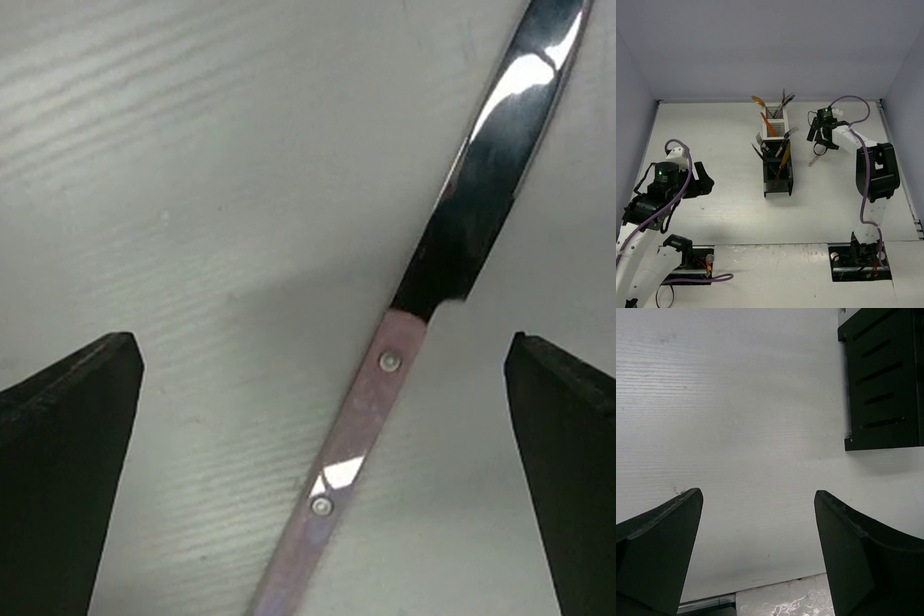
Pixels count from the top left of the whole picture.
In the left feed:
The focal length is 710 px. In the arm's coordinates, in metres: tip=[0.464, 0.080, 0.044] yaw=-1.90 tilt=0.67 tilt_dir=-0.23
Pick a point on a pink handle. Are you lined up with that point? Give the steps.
Pink handle: at (347, 476)
Where the gripper would land if it went straight down: (332, 305)
Gap right in the picture ≈ 0.004 m
Gap up in the picture ≈ -0.049 m
Picture right, in the arm's axes = (cos(yaw), sin(yaw)) = (cos(-1.90), sin(-1.90)) = (-0.323, -0.946)
Picture up, in the arm's axes = (-sin(yaw), cos(yaw)) = (0.946, -0.323)
Move = gap right * picture right + gap up * picture up = 0.004 * (-0.323, -0.946) + (-0.049) * (0.946, -0.323) = (-0.048, 0.012) m
Goal = tip + move = (0.464, 0.080) + (-0.048, 0.012) = (0.416, 0.092) m
Length of the move = sqrt((-0.048)^2 + 0.012^2) = 0.049 m
Lined up (within 0.02 m)? 0.049 >= 0.02, so no
